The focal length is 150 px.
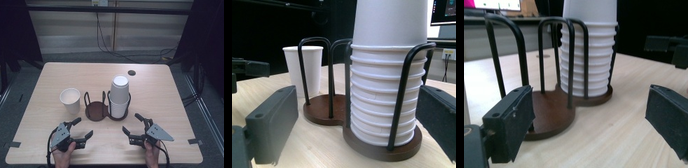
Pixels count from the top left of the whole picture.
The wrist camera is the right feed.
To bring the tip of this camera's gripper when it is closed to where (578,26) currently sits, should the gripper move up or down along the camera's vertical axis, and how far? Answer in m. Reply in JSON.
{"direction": "up", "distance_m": 0.085}

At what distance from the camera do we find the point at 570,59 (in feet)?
0.625

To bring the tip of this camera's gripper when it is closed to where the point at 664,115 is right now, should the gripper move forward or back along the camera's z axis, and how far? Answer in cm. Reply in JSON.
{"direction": "back", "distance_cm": 3.8}

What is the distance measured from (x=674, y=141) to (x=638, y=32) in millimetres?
801

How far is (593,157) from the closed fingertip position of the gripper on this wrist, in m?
0.084

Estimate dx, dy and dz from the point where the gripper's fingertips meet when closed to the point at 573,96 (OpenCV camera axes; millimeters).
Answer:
(-13, 14, 137)

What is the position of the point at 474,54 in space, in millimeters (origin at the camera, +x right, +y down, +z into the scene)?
(-894, -261, 1321)

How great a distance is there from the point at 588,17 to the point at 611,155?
0.171 metres

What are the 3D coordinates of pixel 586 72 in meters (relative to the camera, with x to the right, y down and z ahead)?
(0.015, -0.017, 0.224)

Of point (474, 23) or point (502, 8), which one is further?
point (502, 8)

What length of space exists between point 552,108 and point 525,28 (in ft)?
5.120

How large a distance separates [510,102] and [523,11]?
226.5 cm

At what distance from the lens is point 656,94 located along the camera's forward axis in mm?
82

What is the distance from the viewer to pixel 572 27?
0.178 m

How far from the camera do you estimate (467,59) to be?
129.8 cm

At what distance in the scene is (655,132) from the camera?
0.196 m

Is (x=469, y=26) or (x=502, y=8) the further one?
(x=502, y=8)

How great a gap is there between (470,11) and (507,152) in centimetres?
184.7

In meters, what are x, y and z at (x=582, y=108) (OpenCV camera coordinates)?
(0.010, 0.039, 0.239)

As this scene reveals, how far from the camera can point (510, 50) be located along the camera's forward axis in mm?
1526

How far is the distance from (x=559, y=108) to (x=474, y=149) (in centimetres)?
17.4

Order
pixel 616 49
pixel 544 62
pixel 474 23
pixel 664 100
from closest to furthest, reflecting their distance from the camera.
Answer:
1. pixel 664 100
2. pixel 616 49
3. pixel 544 62
4. pixel 474 23

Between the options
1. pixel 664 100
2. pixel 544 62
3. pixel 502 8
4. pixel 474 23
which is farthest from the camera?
pixel 502 8

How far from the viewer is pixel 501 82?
194 mm

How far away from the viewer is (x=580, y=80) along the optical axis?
0.237 metres

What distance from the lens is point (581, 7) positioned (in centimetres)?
20.0
